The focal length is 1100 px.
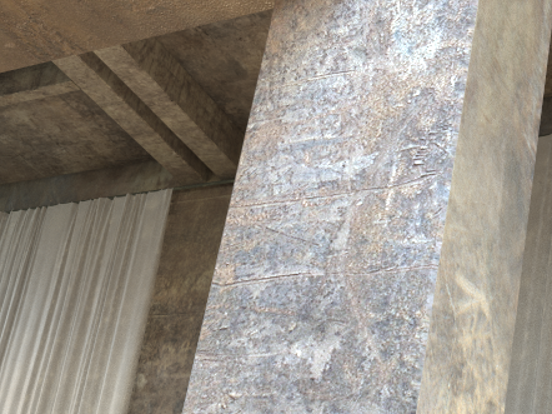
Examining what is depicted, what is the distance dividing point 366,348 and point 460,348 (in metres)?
0.29

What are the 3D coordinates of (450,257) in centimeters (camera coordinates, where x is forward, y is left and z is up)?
(297, -47, -14)

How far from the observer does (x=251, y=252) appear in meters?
3.24

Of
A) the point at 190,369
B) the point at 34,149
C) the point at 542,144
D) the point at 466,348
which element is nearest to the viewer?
the point at 466,348

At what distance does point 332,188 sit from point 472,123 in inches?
17.0

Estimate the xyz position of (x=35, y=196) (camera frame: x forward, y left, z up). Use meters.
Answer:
(18.08, 3.90, 0.15)

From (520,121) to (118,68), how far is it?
11.1 meters

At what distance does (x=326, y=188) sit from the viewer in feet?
10.6

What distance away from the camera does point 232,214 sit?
132 inches

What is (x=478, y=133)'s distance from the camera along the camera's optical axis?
3229 mm

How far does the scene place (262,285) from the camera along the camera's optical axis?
10.3 feet

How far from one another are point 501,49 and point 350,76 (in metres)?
0.47

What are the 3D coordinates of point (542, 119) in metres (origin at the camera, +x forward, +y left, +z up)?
(13.82, -3.26, 1.04)

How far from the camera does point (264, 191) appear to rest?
10.9 ft

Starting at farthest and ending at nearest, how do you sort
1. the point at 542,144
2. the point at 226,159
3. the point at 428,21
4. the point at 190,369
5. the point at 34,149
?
the point at 34,149, the point at 226,159, the point at 190,369, the point at 542,144, the point at 428,21

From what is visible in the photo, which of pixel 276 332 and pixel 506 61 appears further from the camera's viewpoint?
pixel 506 61

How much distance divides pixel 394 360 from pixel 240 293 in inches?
22.6

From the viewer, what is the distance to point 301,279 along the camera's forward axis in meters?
3.09

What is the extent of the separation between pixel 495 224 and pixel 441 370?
2.00 feet

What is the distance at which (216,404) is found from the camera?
3.01 m

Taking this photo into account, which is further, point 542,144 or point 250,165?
point 542,144

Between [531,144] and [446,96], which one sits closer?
[446,96]

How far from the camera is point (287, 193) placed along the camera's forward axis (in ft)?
10.8
